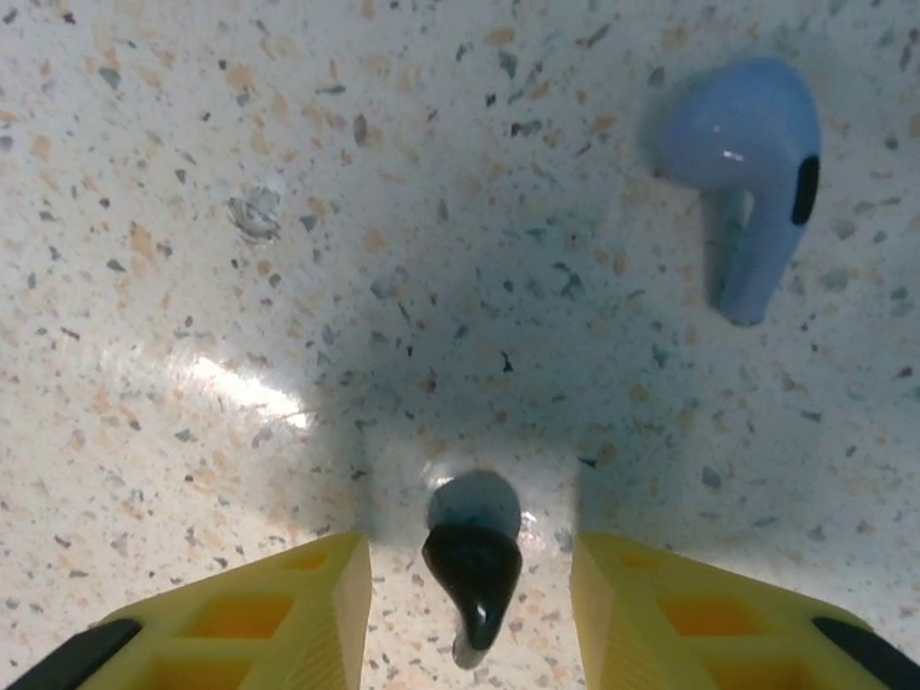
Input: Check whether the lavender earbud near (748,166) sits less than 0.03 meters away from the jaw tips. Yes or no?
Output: no
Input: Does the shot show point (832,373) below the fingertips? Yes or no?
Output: no
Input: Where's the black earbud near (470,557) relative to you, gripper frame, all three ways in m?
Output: 0.000 meters right, 0.003 meters up and 0.002 meters back
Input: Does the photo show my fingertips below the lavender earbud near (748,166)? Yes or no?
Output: yes
